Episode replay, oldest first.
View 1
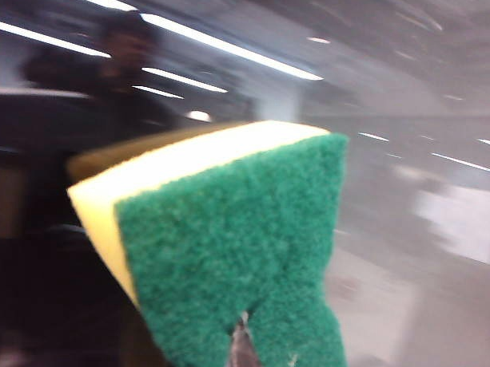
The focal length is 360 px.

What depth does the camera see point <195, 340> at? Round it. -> Estimated at 8 cm.
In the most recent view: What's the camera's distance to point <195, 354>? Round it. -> About 8 cm.
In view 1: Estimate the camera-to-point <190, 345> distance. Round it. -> About 8 cm.
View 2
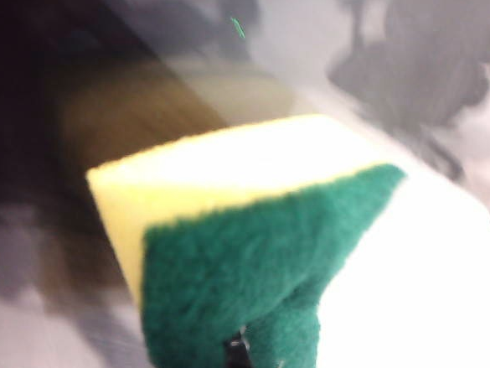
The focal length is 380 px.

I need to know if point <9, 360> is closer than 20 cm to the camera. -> No.
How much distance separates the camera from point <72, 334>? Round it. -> About 47 cm.
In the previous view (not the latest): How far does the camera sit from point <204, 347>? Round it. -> Close to 8 cm.
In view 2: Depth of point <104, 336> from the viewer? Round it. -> That's 47 cm.
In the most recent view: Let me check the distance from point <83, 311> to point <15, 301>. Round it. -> Around 9 cm, point to point.
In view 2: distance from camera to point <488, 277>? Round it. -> Approximately 52 cm.
